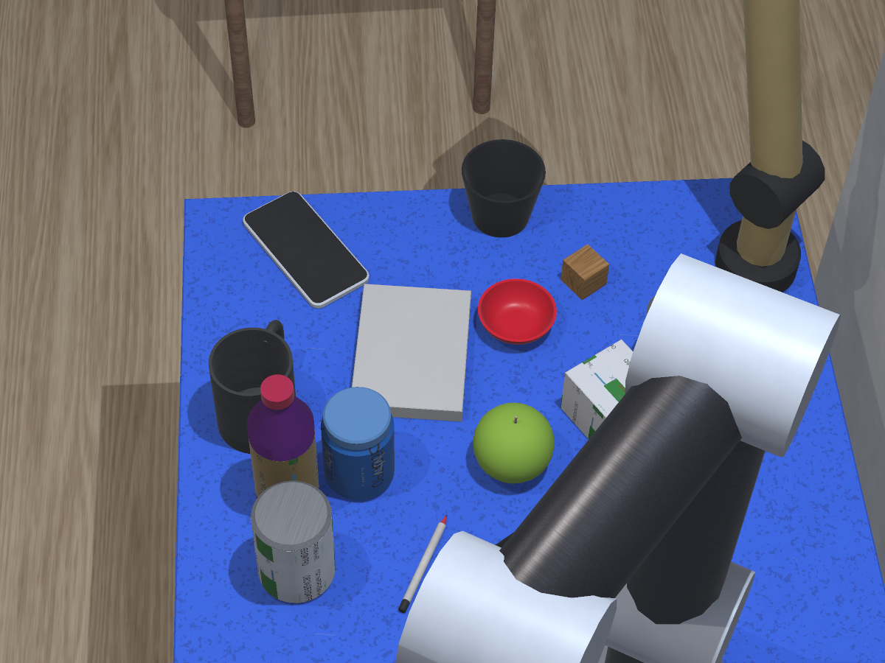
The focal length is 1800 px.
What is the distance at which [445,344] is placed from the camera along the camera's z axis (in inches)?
73.77

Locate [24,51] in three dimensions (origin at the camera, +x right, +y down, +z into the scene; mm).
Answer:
(-691, -463, 2984)

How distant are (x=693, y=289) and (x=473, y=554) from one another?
0.762 feet

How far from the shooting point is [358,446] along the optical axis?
170.4cm

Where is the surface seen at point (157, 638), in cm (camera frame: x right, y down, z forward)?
(-37.3, 40.2, 236.2)

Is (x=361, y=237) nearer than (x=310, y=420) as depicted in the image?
No

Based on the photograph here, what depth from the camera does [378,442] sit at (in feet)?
5.617

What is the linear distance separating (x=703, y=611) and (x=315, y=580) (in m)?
0.397

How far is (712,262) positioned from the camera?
1969 mm

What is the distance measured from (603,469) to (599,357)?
2.001 feet

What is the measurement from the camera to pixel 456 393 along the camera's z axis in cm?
183.8

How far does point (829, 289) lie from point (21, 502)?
112.5 centimetres

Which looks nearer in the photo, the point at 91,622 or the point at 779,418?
the point at 779,418

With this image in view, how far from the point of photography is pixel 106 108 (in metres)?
2.912

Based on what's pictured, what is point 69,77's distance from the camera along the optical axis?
9.683 ft

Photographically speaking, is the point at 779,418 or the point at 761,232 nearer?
the point at 779,418

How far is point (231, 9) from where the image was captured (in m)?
2.683
